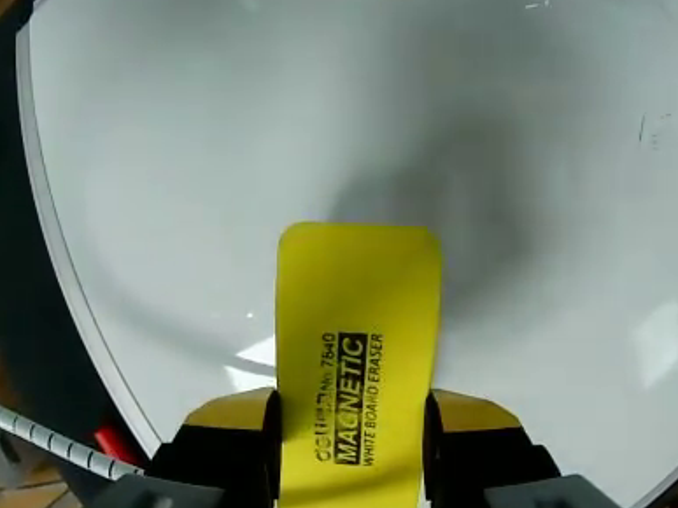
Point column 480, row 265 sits 162 mm from the camera.
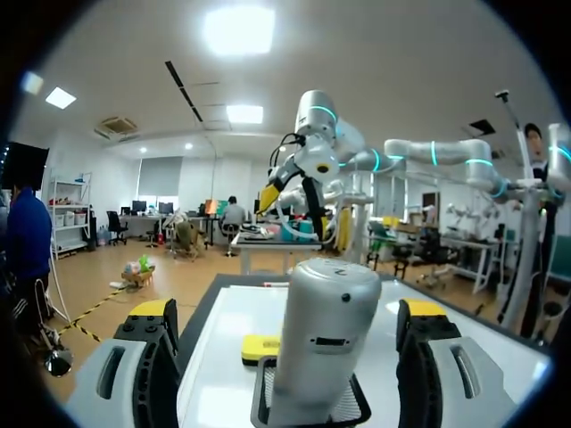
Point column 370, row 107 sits 2294 mm from the camera.
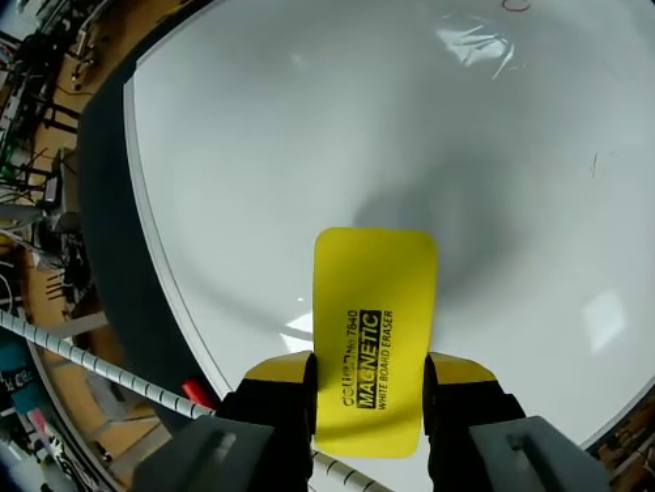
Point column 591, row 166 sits 127 mm from the camera.
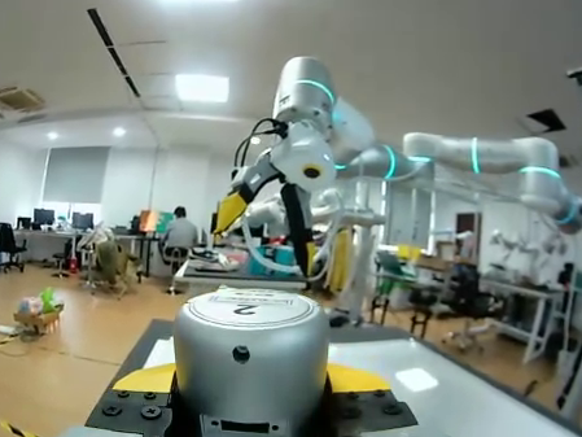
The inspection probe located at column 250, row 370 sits 63 mm from the camera.
